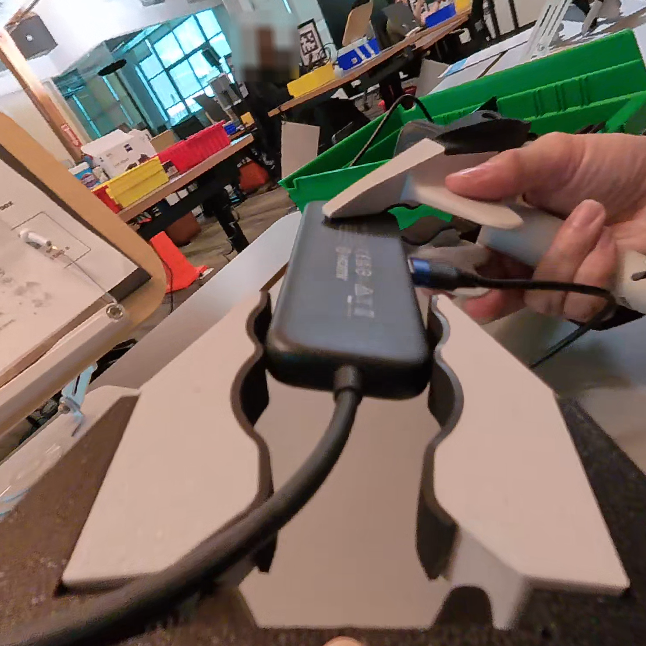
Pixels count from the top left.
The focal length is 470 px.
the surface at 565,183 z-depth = 20.4cm
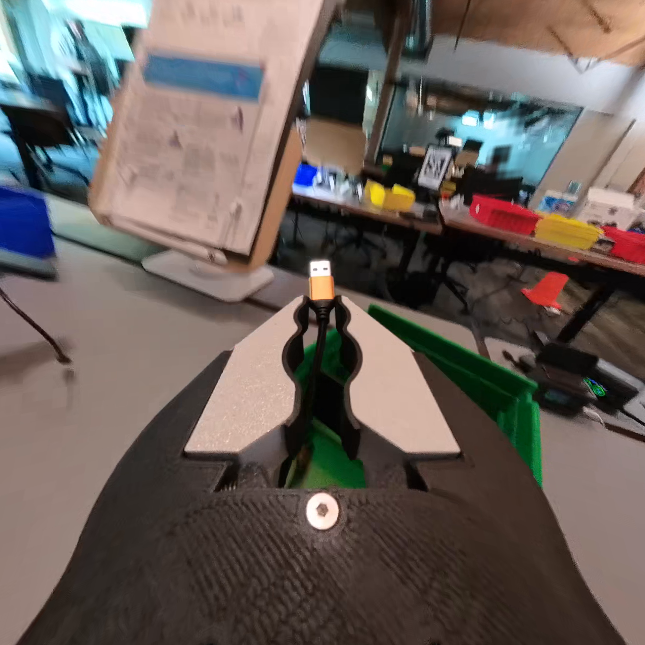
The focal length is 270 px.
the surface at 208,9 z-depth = 41.5cm
